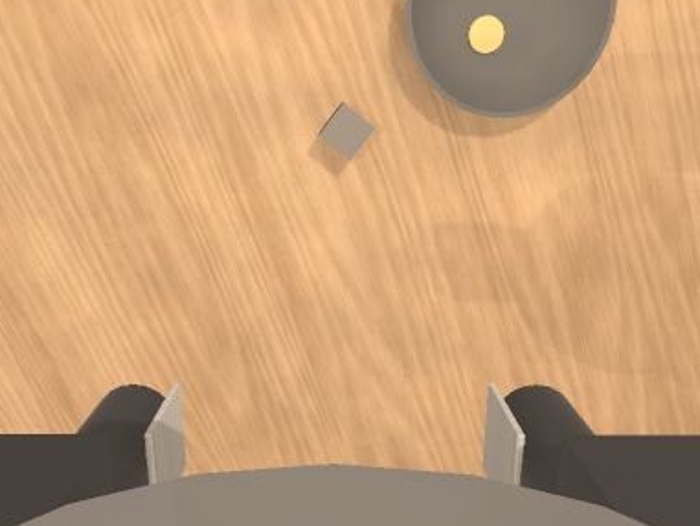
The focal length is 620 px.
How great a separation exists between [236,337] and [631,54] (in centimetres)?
29.5

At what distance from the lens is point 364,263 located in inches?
15.52

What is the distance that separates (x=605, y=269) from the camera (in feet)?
1.321

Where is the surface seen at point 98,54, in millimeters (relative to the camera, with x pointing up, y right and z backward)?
(120, -145, -352)

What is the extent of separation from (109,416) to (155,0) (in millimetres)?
318

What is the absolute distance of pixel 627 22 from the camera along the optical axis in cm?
36.2

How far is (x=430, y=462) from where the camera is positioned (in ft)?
1.432

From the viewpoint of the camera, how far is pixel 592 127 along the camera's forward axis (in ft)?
1.239

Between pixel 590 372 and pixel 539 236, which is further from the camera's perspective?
pixel 590 372

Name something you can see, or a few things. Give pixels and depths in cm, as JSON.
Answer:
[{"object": "block", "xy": [346, 131], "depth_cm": 34.9}, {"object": "bowl", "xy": [531, 4], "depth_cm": 35.3}, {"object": "coin", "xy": [485, 34], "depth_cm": 35.4}]

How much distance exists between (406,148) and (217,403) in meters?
0.211

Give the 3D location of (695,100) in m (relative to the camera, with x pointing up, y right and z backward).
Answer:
(0.096, 0.204, -0.376)

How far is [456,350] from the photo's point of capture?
0.414 m

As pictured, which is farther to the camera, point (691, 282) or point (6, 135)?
point (691, 282)

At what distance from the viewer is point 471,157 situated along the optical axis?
379mm

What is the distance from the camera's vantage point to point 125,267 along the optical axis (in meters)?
0.387

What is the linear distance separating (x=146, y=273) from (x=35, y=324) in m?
0.083
